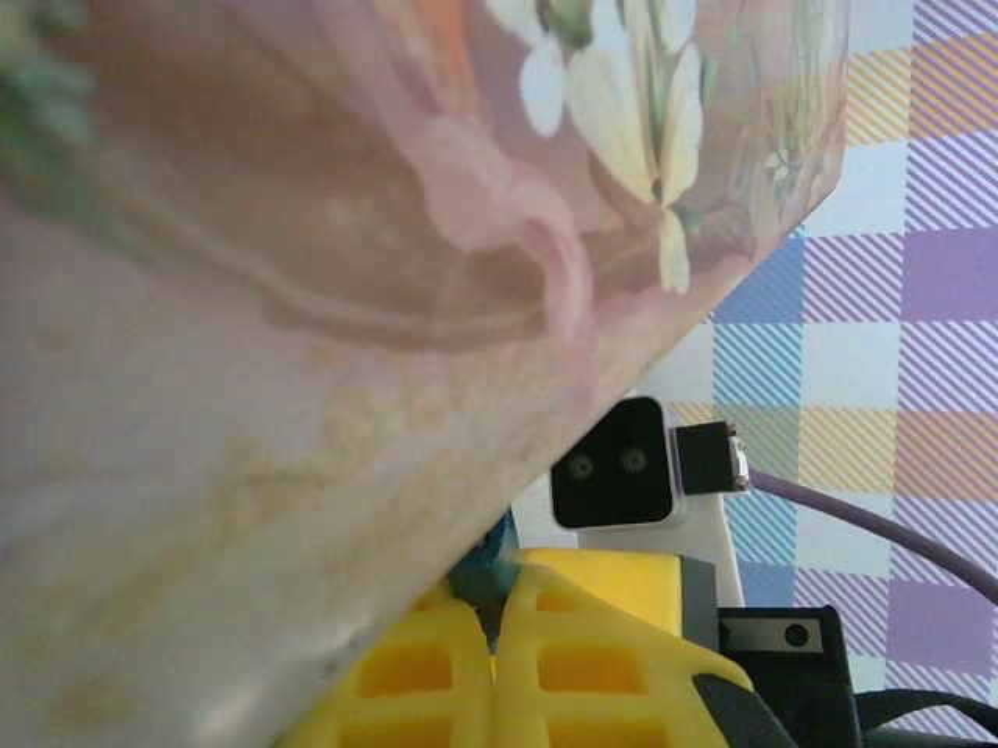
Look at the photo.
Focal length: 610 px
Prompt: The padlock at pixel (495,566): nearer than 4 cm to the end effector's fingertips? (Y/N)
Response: Y

